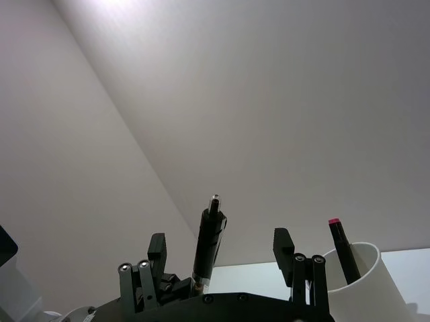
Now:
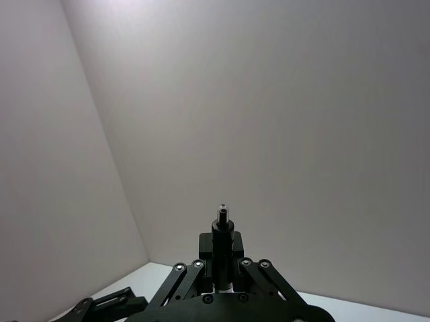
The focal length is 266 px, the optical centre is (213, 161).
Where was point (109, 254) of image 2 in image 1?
[173, 266]
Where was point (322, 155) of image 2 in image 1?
[363, 91]
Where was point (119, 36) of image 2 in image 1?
[132, 54]
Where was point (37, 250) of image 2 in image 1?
[106, 272]
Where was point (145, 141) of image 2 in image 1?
[180, 145]
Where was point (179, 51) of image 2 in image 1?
[189, 44]
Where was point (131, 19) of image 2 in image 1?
[139, 34]
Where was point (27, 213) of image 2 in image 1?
[90, 239]
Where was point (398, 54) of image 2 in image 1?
out of view
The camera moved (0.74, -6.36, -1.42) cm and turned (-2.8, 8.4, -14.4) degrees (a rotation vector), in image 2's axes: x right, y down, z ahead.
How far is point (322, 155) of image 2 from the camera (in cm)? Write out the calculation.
Same point in image 1: (363, 91)
Lens distortion: small
With the camera's turn undone = (363, 91) rotated by (2.8, -8.4, 14.4) degrees = (330, 115)
Shift in y = 115 - 155 = -40 px
Pixels from centre = 115 - 161 = -46 px
Depth = (focal length * move down - pixels from centre * move ahead) / shift = (266 * (-6.36) - (-46) * (-1.42)) / (-40) = (-1691.76 - 65.32) / (-40) = -1757.08 / (-40) = 43.9 cm
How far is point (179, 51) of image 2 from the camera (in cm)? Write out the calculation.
Same point in image 1: (189, 44)
Lens distortion: small
With the camera's turn undone = (189, 44) rotated by (2.8, -8.4, 14.4) degrees = (181, 19)
Shift in y = 19 - 51 = -32 px
Pixels from centre = 19 - 161 = -142 px
Depth = (focal length * move down - pixels from centre * move ahead) / shift = (266 * (-6.36) - (-142) * (-1.42)) / (-32) = (-1691.76 - 201.64) / (-32) = -1893.4 / (-32) = 59.2 cm
